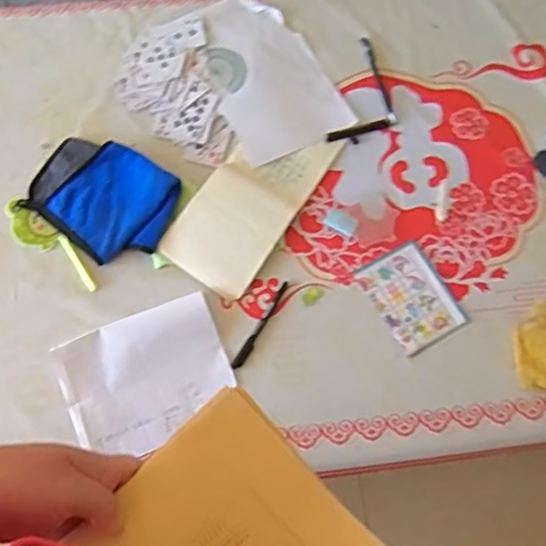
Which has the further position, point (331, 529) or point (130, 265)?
point (130, 265)

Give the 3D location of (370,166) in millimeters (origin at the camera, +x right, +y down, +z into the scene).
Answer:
(140, -153, 900)

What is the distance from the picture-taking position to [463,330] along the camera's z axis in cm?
82.3

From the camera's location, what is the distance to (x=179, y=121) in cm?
90.8

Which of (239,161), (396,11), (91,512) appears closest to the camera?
(91,512)

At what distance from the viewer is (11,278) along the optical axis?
2.688 feet

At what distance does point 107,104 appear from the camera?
90.8 centimetres

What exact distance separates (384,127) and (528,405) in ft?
1.424

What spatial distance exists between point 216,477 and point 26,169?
0.621 meters

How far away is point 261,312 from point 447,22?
55.2 centimetres

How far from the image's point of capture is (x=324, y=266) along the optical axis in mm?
851

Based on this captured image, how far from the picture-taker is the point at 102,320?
31.41 inches

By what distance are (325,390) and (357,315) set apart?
0.110 m

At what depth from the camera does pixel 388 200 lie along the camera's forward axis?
88.4 centimetres

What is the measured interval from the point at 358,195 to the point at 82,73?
45.0 cm

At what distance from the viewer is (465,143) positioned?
0.922 metres

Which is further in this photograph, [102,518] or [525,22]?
[525,22]

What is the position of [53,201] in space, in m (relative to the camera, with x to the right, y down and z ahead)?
(-0.300, -0.098, 0.844)

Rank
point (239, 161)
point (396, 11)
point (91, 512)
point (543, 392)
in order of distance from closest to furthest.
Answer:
1. point (91, 512)
2. point (543, 392)
3. point (239, 161)
4. point (396, 11)

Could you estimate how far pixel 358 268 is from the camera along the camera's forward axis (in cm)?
85.3

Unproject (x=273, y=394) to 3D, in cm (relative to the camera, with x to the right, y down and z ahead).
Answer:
(0.0, 15.4, 78.6)

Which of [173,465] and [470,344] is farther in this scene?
[470,344]

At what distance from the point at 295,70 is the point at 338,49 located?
0.079 metres
